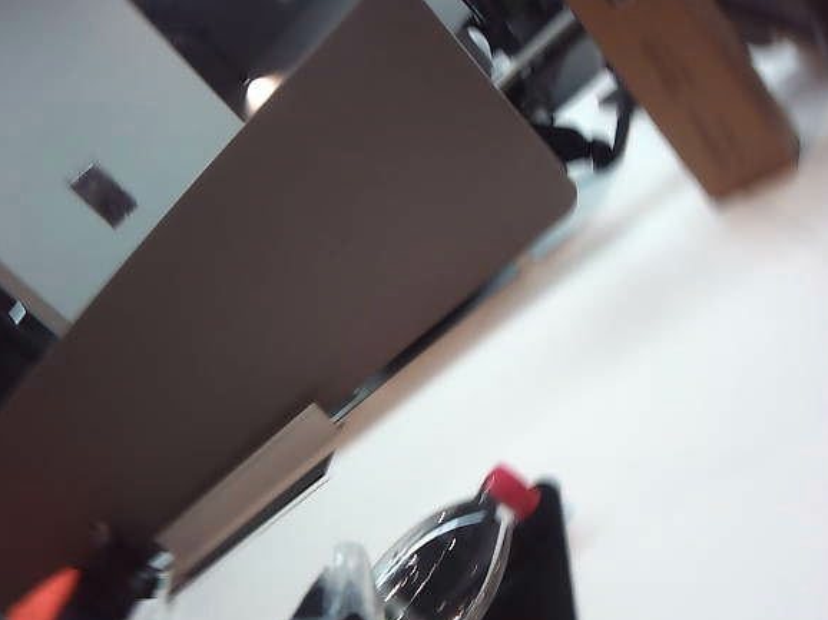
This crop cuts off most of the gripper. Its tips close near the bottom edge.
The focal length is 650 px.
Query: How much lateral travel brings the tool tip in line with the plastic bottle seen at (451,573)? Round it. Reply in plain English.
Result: The off-center distance of the plastic bottle seen at (451,573) from the gripper centerline is 4 cm to the right.
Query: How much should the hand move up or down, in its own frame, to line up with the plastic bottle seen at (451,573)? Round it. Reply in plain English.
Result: The gripper's vertical error to the plastic bottle seen at (451,573), expressed in its own frame, is 21 cm down.
